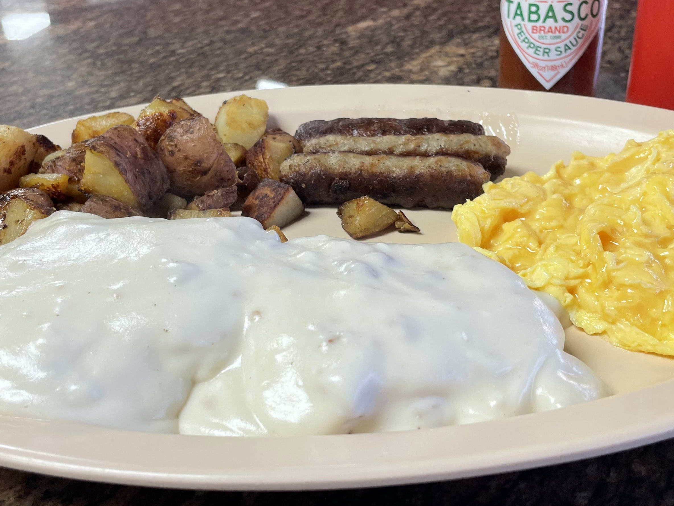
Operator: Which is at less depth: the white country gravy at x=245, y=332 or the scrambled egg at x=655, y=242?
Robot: white country gravy
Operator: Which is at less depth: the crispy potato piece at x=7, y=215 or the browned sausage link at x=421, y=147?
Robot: crispy potato piece
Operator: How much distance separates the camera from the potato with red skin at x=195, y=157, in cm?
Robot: 40.9
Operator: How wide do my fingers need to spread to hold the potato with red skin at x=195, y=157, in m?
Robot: 0.029
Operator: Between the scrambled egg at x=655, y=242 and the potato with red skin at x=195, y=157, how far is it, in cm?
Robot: 16.4
